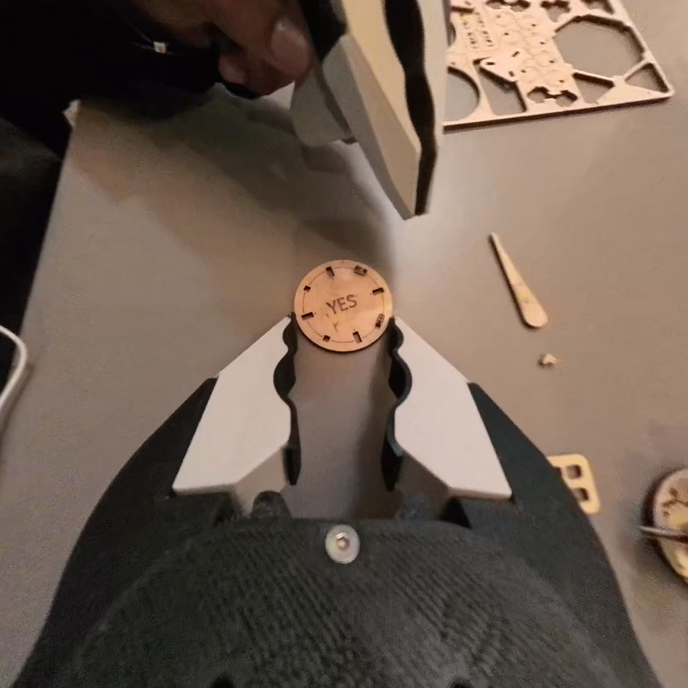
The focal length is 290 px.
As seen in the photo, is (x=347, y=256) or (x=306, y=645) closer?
(x=306, y=645)

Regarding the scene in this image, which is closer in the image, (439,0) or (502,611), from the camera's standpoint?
(502,611)

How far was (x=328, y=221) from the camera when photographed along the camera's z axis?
0.173m

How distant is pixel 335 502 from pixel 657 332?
0.628 feet

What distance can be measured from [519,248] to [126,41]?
0.865 ft

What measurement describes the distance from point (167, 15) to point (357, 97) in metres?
0.117

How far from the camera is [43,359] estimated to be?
0.150m

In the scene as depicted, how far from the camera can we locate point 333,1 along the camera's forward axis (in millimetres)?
86

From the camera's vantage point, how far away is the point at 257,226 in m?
0.172

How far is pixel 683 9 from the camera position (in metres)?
0.224

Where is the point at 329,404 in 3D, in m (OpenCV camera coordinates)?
(-0.007, 0.030, 0.145)

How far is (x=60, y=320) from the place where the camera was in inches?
6.12

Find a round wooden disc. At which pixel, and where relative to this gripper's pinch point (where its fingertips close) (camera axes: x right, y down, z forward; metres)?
[344, 305], offset (0.000, -0.007, 0.004)

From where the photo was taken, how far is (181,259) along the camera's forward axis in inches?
6.52

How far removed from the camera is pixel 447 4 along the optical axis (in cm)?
11.8

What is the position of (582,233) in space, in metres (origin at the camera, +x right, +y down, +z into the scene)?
(0.142, -0.066, 0.172)

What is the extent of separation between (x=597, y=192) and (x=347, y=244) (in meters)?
0.160

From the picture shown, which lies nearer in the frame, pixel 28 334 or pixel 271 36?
pixel 271 36

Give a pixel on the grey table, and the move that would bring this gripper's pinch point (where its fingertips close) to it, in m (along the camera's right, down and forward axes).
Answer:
(186, 260), offset (-0.090, -0.033, 0.013)
